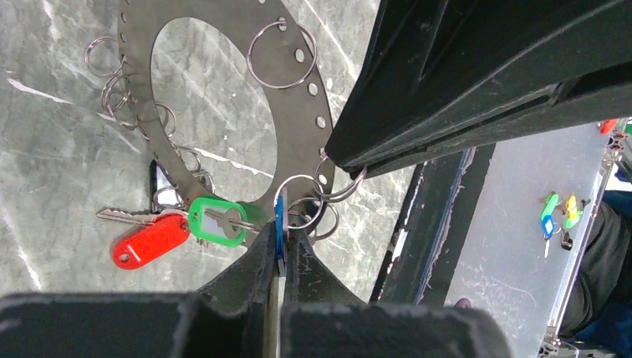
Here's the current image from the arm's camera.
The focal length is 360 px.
Q: depth of the spot at pixel column 407, row 286
A: 393 millimetres
Q: Let me know the depth of the spot at pixel column 253, row 327.
A: 52 millimetres
Q: Please report the distance between the lens and the spot at pixel column 225, row 61.
A: 235 millimetres
Q: Any idea how far the spot at pixel column 76, row 87 is from the spot at pixel column 253, row 327?
A: 195 millimetres
Q: Please identify which of the spot at pixel column 611, row 198 and the spot at pixel column 119, row 117 is nearest the camera.
A: the spot at pixel column 119, row 117
